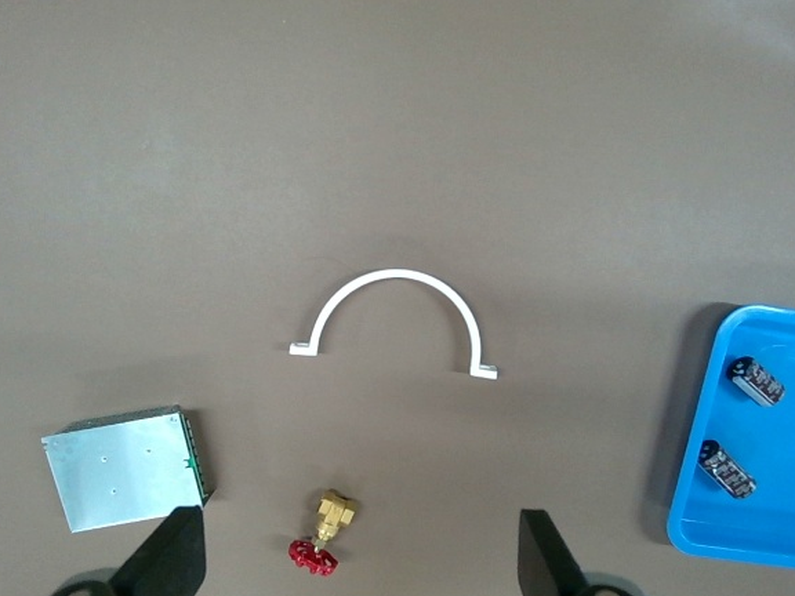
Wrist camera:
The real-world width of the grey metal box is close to 5 inches.
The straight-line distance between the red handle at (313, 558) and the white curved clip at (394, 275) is 11 inches.
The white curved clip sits 19 inches from the camera.
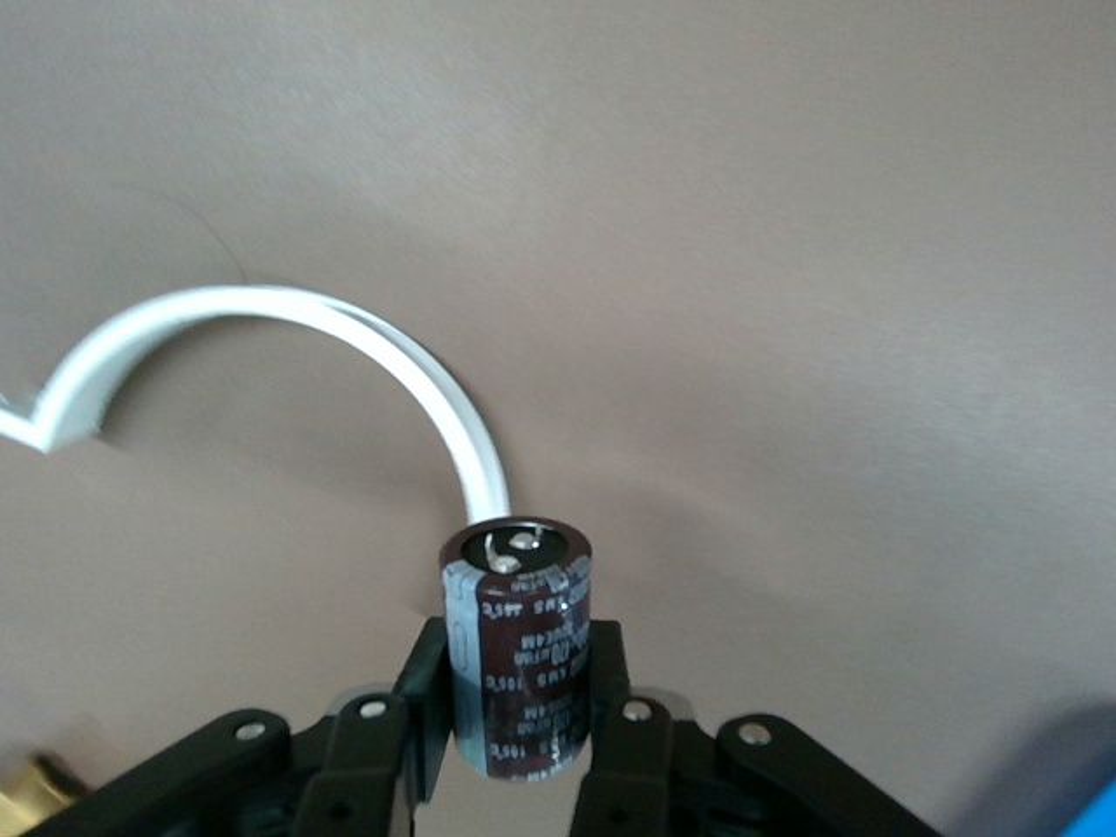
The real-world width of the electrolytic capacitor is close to 1 inch.
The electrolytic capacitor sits 5 inches from the camera.
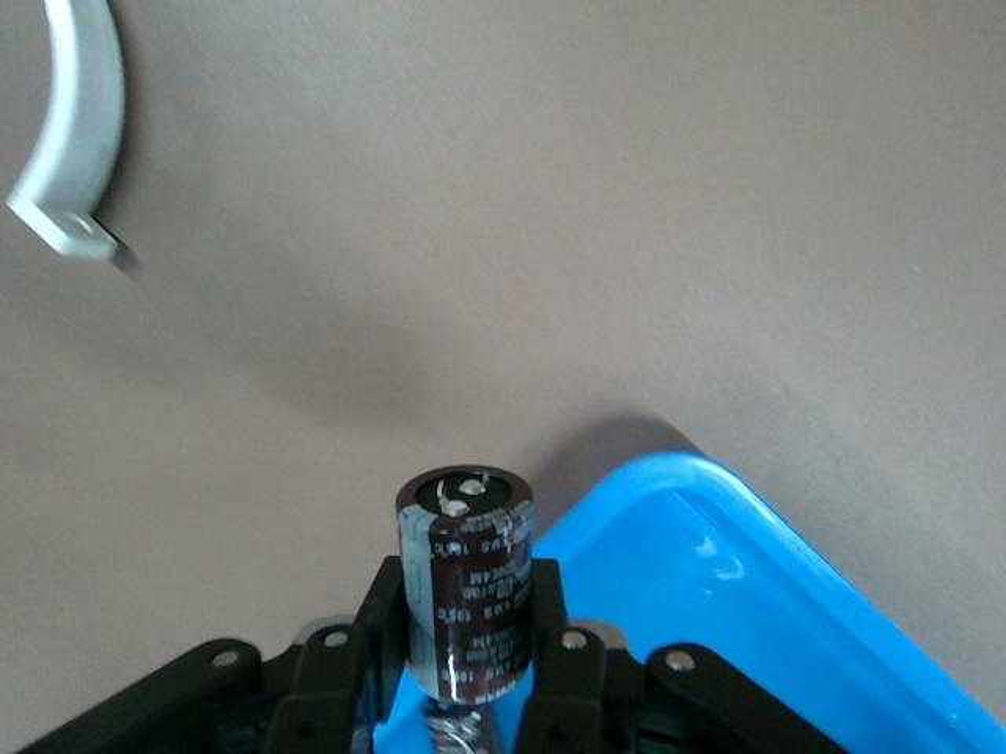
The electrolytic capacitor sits 5 inches from the camera.
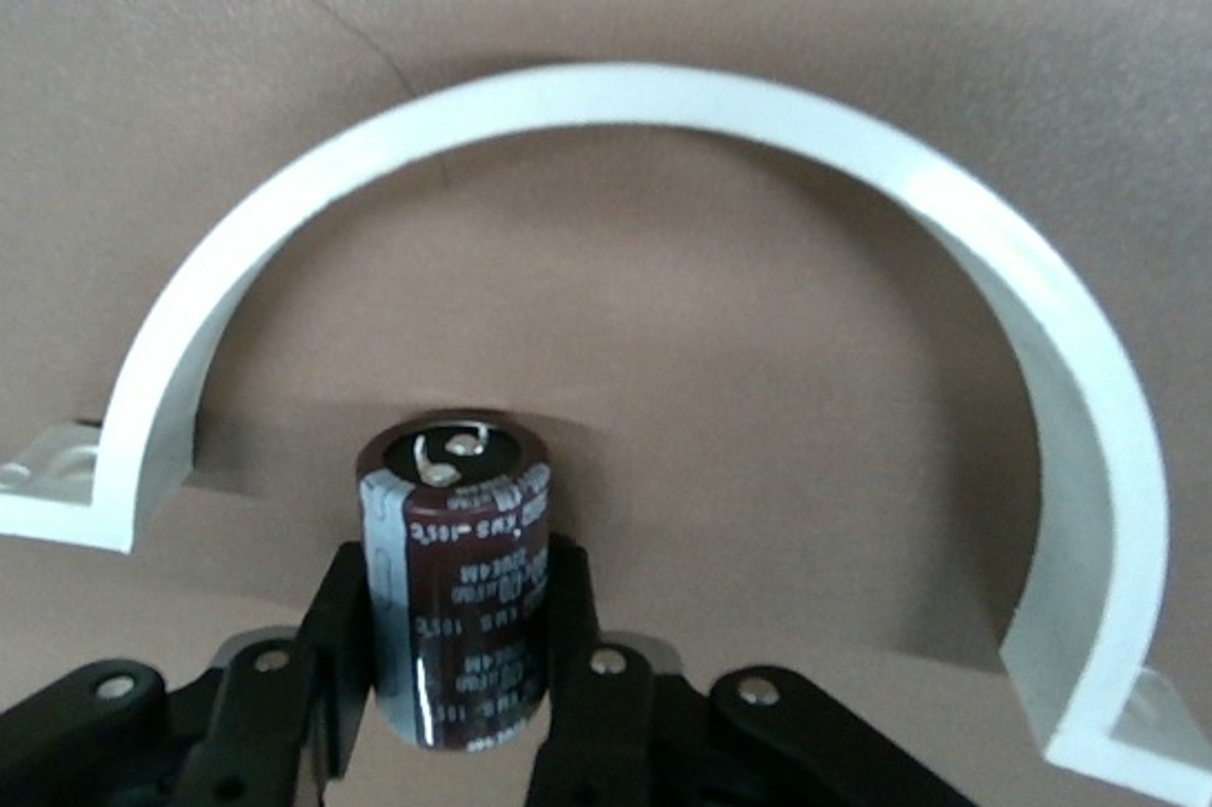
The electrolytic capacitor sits 5 inches from the camera.
